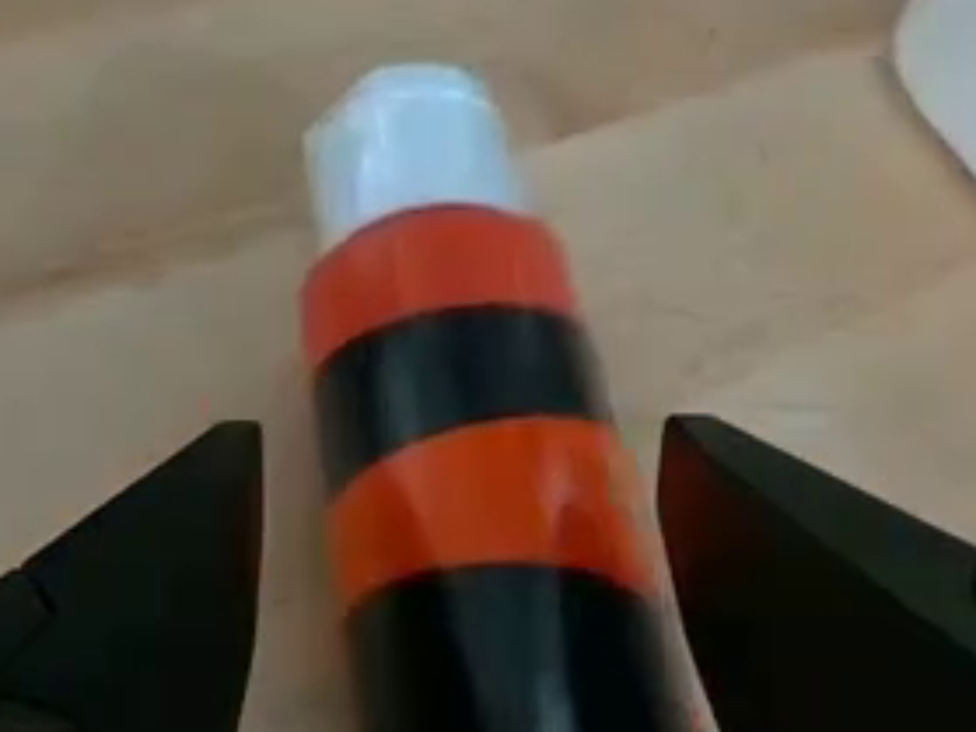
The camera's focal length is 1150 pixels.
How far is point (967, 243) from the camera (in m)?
0.191
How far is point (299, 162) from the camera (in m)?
0.169
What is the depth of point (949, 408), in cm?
17.2
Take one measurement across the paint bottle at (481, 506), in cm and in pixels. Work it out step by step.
True span ≈ 3.1 cm
Edges: (329, 530), (630, 483)
Span in the image = √((630 - 329)² + (530 - 483)²) = 305 px
